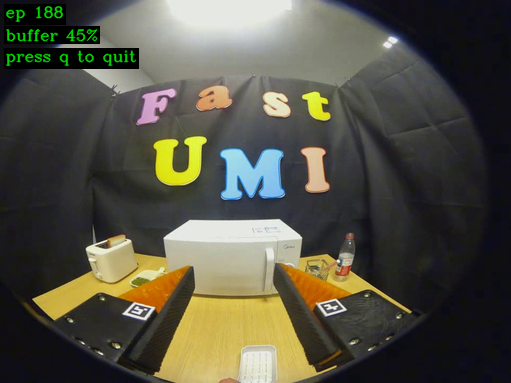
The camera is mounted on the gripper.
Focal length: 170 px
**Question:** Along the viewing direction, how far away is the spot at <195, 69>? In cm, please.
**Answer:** 158.0 cm

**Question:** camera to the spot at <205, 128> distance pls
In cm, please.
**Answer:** 92.5 cm

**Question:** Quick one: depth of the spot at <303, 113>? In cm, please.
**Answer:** 98.5 cm

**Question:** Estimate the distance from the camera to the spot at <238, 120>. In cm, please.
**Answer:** 94.5 cm

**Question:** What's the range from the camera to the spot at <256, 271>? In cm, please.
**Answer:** 44.2 cm

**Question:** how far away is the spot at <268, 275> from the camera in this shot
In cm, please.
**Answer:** 43.7 cm

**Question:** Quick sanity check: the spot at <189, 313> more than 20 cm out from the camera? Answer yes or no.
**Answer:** yes

